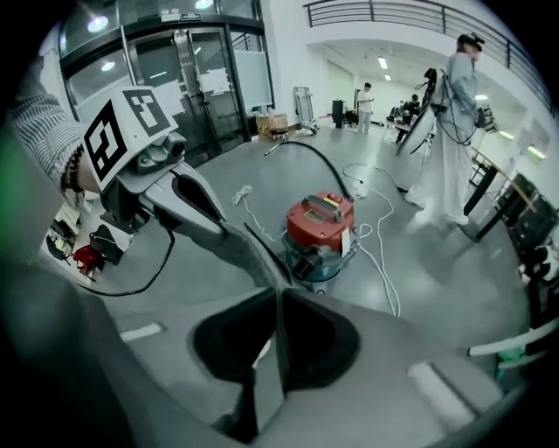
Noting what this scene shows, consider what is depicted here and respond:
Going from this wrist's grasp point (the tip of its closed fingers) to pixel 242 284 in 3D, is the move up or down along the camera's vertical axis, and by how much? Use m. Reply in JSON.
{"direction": "down", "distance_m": 0.317}

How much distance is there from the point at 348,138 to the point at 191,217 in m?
3.246

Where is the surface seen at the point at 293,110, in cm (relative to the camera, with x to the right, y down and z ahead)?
(34.5, -277.2, 269.1)

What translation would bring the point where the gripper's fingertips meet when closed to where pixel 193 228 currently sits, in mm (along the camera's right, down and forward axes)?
(-91, -46, 28)

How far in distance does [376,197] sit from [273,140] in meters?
2.187

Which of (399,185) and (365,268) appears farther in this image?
(399,185)

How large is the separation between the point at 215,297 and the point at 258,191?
1.006 metres

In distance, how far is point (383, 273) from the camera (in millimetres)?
663

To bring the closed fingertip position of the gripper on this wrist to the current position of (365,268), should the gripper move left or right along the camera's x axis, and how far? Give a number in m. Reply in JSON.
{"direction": "right", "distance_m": 0.534}

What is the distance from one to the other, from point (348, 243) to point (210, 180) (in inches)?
70.40

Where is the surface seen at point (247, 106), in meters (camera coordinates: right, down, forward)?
(-0.679, -2.440, 2.203)

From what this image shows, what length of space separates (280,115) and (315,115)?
1821 mm

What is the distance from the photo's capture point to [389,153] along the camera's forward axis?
183.2 centimetres

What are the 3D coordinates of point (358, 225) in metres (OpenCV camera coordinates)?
(0.593, 0.020, 0.913)

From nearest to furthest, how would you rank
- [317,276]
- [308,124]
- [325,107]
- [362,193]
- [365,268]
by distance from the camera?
[317,276], [365,268], [362,193], [308,124], [325,107]

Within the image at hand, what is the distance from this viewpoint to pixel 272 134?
92.48 inches

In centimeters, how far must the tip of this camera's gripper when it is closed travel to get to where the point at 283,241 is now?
40.1

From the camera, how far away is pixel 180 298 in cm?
66.8

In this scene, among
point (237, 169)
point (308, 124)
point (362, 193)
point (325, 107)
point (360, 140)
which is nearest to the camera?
point (362, 193)

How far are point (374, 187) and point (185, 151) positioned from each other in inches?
109.98

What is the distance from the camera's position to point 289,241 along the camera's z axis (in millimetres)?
473

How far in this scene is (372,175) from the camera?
4.416 ft

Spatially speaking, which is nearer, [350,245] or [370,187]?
[350,245]

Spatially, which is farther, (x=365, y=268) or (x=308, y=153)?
(x=308, y=153)

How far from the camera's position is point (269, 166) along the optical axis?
5.421ft

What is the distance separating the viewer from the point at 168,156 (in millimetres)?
118

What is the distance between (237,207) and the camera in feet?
3.850
